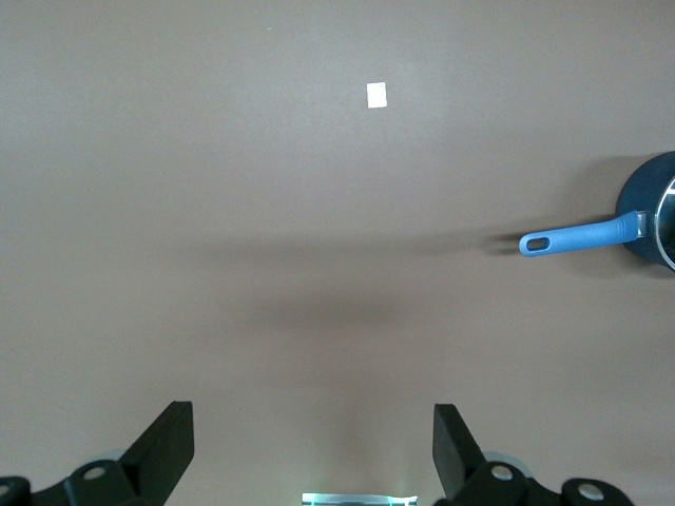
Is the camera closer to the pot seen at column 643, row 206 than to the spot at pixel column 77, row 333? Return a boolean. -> True
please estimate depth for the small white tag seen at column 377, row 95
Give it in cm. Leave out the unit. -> 54.3
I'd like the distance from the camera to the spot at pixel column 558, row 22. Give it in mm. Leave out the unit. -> 521
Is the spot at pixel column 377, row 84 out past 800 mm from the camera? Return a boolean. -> False
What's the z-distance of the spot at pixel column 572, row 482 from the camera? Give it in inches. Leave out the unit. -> 4.0
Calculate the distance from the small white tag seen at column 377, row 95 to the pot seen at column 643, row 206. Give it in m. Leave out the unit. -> 0.378
